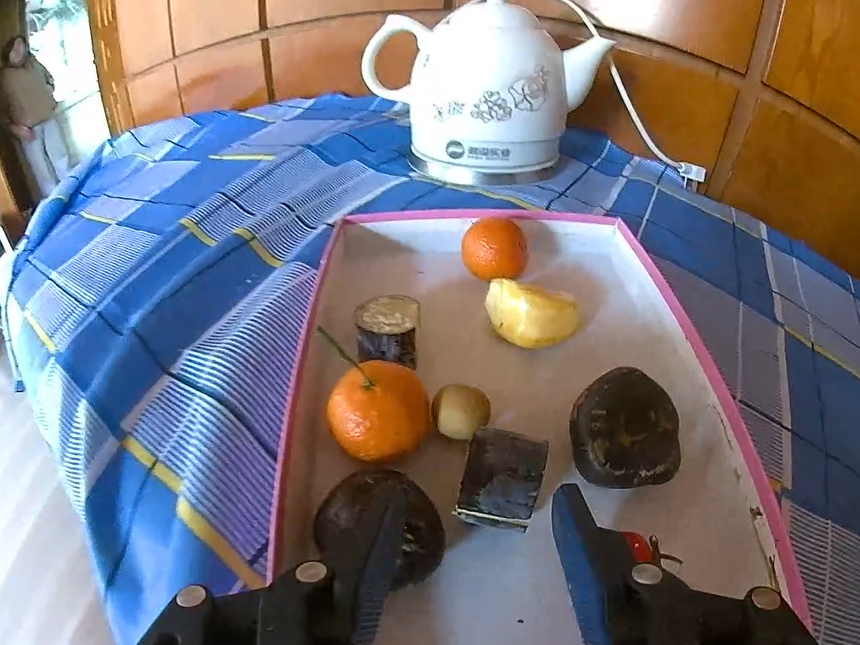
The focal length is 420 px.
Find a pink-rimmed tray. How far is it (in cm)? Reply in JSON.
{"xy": [660, 342], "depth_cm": 21.7}
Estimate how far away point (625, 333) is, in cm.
22.4
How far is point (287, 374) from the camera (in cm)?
18.3
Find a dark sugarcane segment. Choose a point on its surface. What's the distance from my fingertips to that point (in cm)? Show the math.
Where the fingertips would meet: at (475, 492), depth ≈ 13.1 cm
Dark sugarcane segment: at (501, 480), depth ≈ 12.9 cm
Ahead = object depth - fingertip depth = 12.9 - 13.1 = -0.2 cm
Right of the fingertips ≈ 0.8 cm
Down from the fingertips ≈ -0.5 cm
Distance = sqrt(ahead^2 + right^2 + down^2) = sqrt((-0.2)^2 + 0.8^2 + (-0.5)^2) = 1.0 cm
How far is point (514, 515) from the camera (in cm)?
12.6
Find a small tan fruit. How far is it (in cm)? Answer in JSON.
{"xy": [460, 410], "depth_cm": 16.1}
